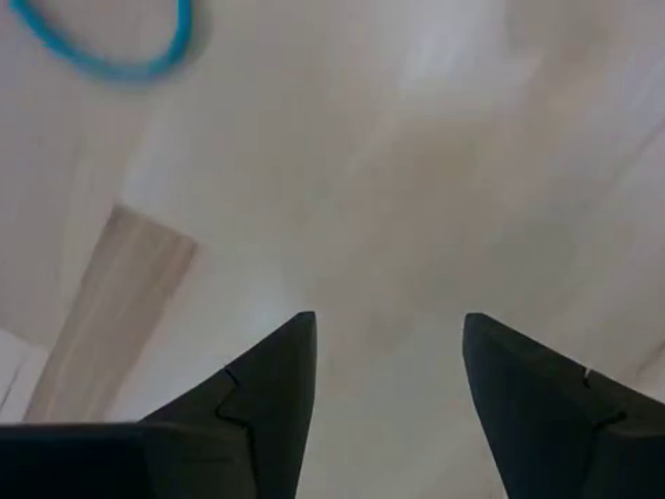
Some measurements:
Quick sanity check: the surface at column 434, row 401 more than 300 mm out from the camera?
no
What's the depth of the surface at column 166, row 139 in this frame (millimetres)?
113 mm
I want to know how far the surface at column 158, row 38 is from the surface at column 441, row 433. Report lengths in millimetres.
149 mm
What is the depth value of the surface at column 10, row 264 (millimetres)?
126 mm
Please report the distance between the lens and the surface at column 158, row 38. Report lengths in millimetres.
104 mm
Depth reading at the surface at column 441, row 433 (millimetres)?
158 mm
